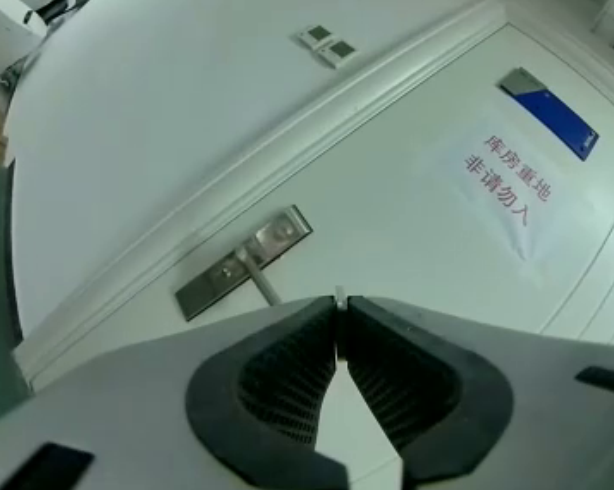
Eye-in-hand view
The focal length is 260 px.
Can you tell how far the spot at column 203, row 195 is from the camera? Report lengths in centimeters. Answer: 56.8 centimeters
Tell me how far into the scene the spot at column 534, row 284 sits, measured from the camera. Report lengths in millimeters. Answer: 405 millimeters
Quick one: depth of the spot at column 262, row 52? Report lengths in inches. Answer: 25.1 inches
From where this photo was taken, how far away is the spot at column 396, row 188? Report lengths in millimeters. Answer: 496 millimeters
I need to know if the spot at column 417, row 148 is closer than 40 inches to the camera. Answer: Yep
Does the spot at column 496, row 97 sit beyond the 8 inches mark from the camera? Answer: Yep
